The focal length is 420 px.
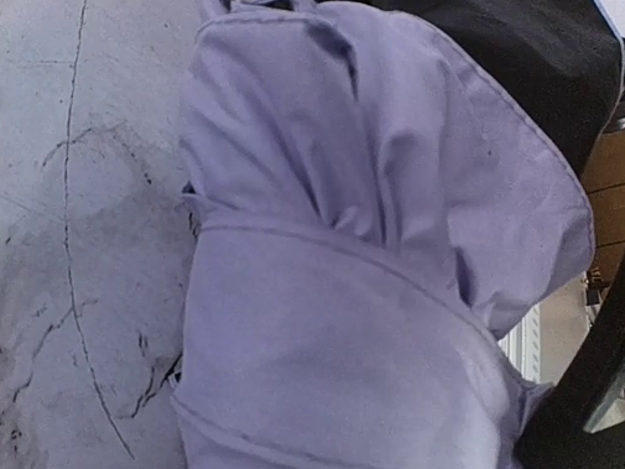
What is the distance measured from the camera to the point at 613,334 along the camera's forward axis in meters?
0.073

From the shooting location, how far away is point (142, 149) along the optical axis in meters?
0.101

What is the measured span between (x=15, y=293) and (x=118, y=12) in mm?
84

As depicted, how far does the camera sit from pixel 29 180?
7.8 cm

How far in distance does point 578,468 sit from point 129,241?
4.34 inches

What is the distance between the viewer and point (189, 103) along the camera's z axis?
57mm

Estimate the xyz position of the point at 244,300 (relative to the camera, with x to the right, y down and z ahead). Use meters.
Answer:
(-0.008, 0.008, 0.051)

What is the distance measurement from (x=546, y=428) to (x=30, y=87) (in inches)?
5.52

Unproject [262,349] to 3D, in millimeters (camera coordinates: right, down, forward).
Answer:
(-6, 14, 49)

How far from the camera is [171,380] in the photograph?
0.300 ft

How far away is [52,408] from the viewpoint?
0.070 meters

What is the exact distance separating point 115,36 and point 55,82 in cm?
2.5

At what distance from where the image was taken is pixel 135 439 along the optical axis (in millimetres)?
81

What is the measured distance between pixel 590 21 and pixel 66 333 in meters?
0.154

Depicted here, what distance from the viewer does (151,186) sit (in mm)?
101

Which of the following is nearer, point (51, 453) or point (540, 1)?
point (51, 453)

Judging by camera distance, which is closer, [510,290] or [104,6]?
[510,290]

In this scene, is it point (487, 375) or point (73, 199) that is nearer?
point (487, 375)

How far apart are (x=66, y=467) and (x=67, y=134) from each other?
0.246 ft

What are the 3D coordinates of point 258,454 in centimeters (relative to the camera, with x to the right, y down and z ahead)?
(-0.7, 2.7, 4.6)

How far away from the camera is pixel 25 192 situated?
0.251 ft
